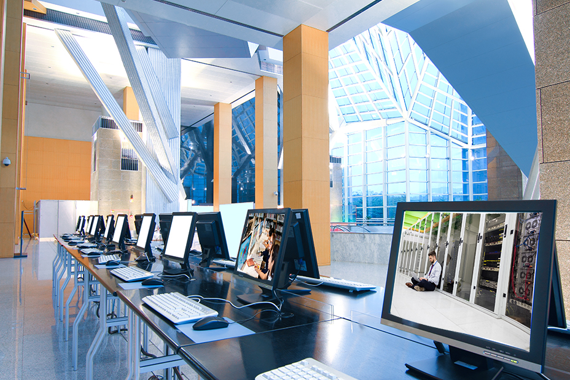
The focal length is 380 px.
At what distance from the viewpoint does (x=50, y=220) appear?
56.3 ft

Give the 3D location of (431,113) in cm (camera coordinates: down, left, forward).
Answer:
(-383, -737, 1923)

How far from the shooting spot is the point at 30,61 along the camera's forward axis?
571 inches

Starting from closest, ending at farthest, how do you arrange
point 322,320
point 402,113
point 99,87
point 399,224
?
point 399,224 < point 322,320 < point 99,87 < point 402,113

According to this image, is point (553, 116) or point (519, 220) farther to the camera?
point (553, 116)

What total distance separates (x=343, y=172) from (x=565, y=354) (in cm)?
1981

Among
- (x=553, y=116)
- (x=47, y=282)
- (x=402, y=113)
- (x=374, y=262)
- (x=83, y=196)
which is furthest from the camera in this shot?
(x=83, y=196)

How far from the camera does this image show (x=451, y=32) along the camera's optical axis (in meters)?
8.67

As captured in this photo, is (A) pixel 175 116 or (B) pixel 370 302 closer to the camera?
(B) pixel 370 302

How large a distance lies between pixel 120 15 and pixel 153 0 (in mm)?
4155

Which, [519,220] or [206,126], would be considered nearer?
[519,220]

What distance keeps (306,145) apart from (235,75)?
332 inches

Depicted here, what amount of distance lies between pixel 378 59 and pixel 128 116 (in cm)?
1109

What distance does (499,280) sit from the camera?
0.92m

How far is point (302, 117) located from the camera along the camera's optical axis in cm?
754

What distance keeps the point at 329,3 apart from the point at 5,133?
8422 mm

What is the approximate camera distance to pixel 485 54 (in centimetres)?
864

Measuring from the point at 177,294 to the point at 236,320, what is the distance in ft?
1.60

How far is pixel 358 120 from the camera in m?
20.5

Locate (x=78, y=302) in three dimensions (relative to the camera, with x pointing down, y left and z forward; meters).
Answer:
(1.49, 2.72, 4.99)

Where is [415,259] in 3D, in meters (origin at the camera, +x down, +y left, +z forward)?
(0.20, -0.38, 1.12)

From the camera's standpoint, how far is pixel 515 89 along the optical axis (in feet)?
31.2

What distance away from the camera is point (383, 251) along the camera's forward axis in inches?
316
